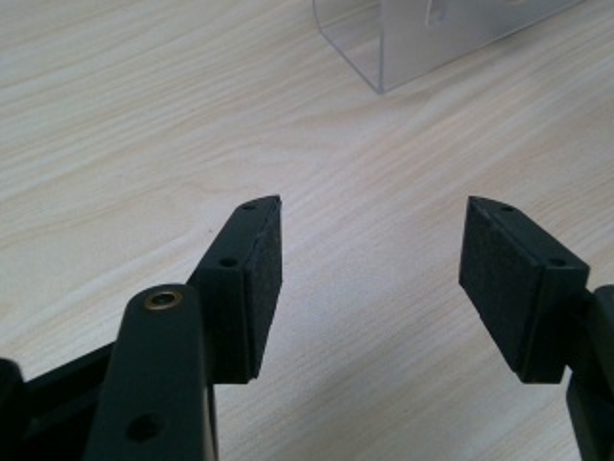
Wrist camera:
[request] If I'm looking through this camera, how far away is the surface at column 549, row 325 (cm)? Use a full sentence.
[reply] From the lens, the surface at column 549, row 325 is about 7.4 cm away.
[request] Along the camera's depth axis, how much farther is the surface at column 235, row 152 than the surface at column 340, row 242 (cm)? Use a full sentence.
[reply] Along the optical axis, the surface at column 235, row 152 is offset behind the surface at column 340, row 242 by 3.0 cm.
[request] How much distance lies between the surface at column 235, row 152 and the surface at column 162, row 160, point to point (cm)? Use a full sentence.
[reply] Taking depth into account, the surface at column 235, row 152 and the surface at column 162, row 160 are 3.3 cm apart.
[request] How far do you reckon the surface at column 549, row 325 is from the surface at column 570, row 20 (cm)? Use a full sentence.
[reply] Taking depth into account, the surface at column 549, row 325 and the surface at column 570, row 20 are 22.0 cm apart.
[request] Could you estimate how far the surface at column 570, row 20 is from the camera (cm)? Use a full sentence.
[reply] Relative to the camera, the surface at column 570, row 20 sits at a depth of 21.6 cm.
[request] Tell me: the surface at column 411, row 289 or the surface at column 162, row 160, which is nearer the camera? Use a full sentence.
[reply] Of the surface at column 411, row 289 and the surface at column 162, row 160, the lower depth value goes to the surface at column 411, row 289.
